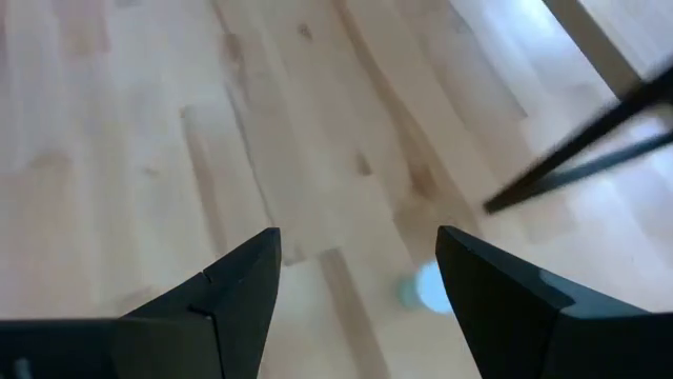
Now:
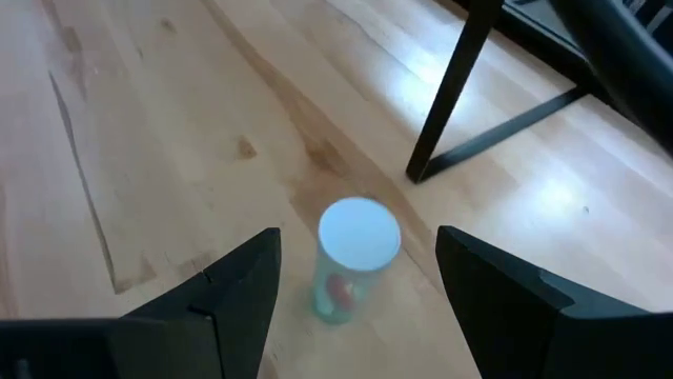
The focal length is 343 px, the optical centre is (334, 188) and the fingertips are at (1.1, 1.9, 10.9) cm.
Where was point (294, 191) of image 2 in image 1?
[396, 210]
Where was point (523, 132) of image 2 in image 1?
[601, 173]
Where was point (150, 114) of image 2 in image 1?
[296, 126]
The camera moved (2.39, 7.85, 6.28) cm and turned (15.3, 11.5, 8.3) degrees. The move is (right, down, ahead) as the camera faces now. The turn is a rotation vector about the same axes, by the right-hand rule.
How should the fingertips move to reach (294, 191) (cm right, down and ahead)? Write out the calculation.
In image 1: (396, 210)
Lens distortion: small
Corrected for the turn = (396, 210) rotated by (-15.3, -11.5, -8.3) degrees = (337, 300)
Shift in y = 300 - 191 = 109 px
Pixels from centre = 300 - 188 = 112 px
Depth = (focal length * move down - pixels from centre * move ahead) / shift = (343 * 7.85 - 112 * 6.28) / 109 = (2692.55 - 703.36) / 109 = 1989.19 / 109 = 18.2 cm
Right of the camera = (x - centre x) * depth / focal length = (294 - 334) * 18.2 / 343 = -2.1 cm
Down from the camera = (y - centre y) * depth / focal length = (191 - 188) * 18.2 / 343 = 0.2 cm
From the fingertips = (right, down, depth) - fingertips = (-2.1, 0.2, 18.2) - (1.1, 1.9, 10.9) = (-3.2, -1.7, 7.3) cm
Between the fingers? no
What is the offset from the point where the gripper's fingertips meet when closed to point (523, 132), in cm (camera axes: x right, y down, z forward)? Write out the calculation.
In image 1: (601, 173)
Lens distortion: small
Corrected for the turn = (601, 173) rotated by (-15.3, -11.5, -8.3) degrees = (508, 232)
Shift in y = 232 - 132 = 100 px
Pixels from centre = 232 - 188 = 44 px
Depth = (focal length * move down - pixels from centre * move ahead) / shift = (343 * 7.85 - 44 * 6.28) / 100 = (2692.55 - 276.32) / 100 = 2416.23 / 100 = 24.2 cm
Right of the camera = (x - centre x) * depth / focal length = (523 - 334) * 24.2 / 343 = 13.3 cm
Down from the camera = (y - centre y) * depth / focal length = (132 - 188) * 24.2 / 343 = -4.0 cm
From the fingertips = (right, down, depth) - fingertips = (13.3, -4.0, 24.2) - (1.1, 1.9, 10.9) = (12.2, -5.9, 13.3) cm
Between the fingers? no
